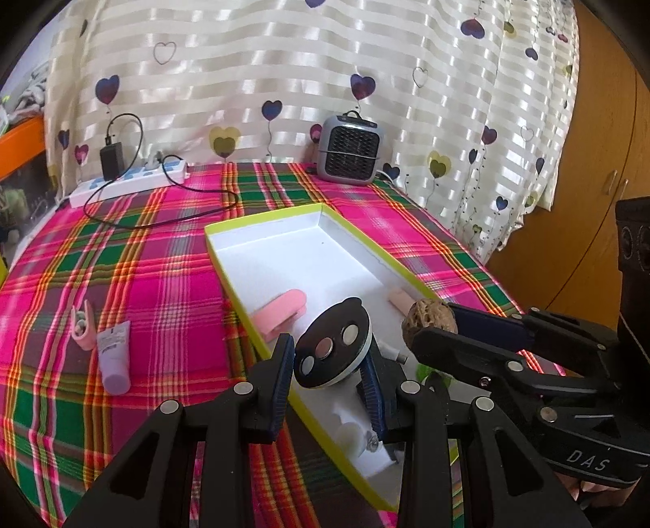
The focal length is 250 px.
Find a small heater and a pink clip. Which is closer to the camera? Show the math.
Small heater: pixel (350, 140), depth ≈ 40.7 cm
Pink clip: pixel (276, 316), depth ≈ 17.8 cm
Compare the depths: 17.8 < 40.7
Closer to the camera: pink clip
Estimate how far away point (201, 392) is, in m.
0.145
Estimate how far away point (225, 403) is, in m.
0.069
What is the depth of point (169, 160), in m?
0.387
